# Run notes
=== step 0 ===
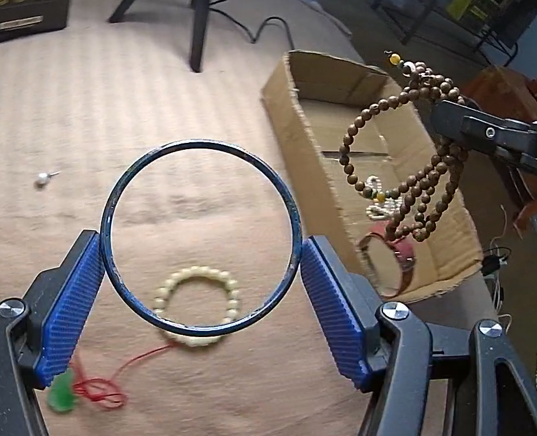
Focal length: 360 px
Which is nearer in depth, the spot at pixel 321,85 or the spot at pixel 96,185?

spot at pixel 96,185

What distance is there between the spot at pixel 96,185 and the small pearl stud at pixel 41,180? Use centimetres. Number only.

4

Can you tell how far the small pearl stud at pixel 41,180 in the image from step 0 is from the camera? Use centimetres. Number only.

22

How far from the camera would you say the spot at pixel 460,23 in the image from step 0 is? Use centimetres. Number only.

172

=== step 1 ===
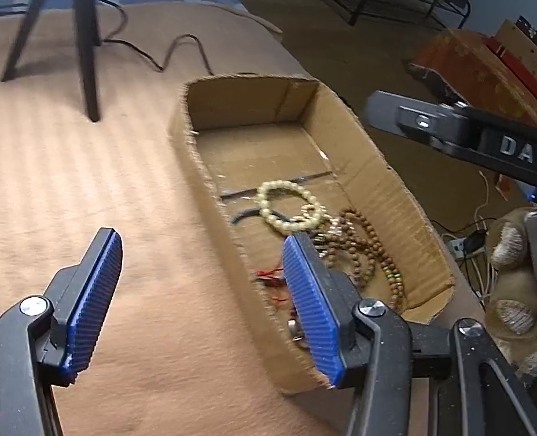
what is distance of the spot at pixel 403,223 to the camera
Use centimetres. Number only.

32

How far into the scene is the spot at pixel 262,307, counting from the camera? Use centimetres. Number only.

21

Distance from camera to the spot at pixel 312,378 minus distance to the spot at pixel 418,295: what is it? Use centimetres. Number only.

-12

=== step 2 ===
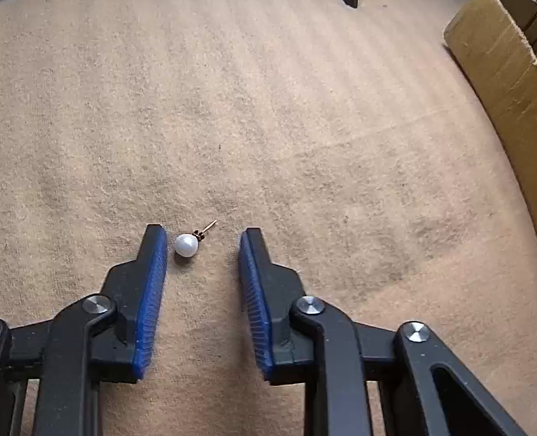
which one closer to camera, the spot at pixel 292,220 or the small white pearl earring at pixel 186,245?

small white pearl earring at pixel 186,245

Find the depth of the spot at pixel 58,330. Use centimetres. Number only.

7

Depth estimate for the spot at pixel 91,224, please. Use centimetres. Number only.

12

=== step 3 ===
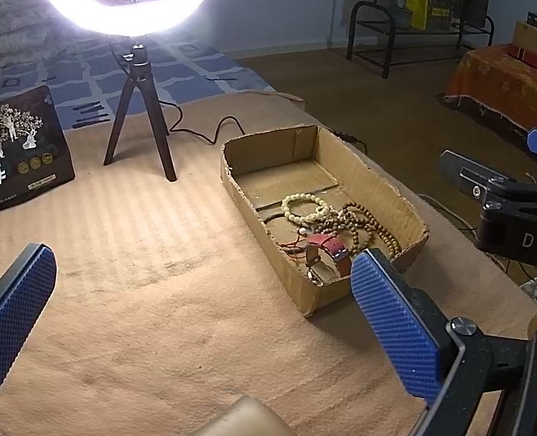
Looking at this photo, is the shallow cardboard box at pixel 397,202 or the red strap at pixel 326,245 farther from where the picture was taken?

shallow cardboard box

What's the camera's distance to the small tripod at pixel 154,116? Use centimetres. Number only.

49

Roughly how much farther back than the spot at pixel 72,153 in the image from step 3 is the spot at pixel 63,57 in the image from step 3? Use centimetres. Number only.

40

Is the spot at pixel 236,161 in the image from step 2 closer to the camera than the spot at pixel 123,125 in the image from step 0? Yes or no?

Yes

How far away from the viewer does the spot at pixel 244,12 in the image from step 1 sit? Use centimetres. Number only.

55

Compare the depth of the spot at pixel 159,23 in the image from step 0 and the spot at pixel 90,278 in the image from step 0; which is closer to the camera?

spot at pixel 90,278 in the image from step 0

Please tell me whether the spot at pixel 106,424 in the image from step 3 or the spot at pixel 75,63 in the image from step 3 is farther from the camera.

spot at pixel 75,63 in the image from step 3

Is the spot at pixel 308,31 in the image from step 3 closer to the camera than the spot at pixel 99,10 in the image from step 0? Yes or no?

No

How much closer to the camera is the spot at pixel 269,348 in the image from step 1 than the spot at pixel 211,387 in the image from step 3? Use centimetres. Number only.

7

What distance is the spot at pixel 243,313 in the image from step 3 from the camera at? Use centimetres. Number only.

37

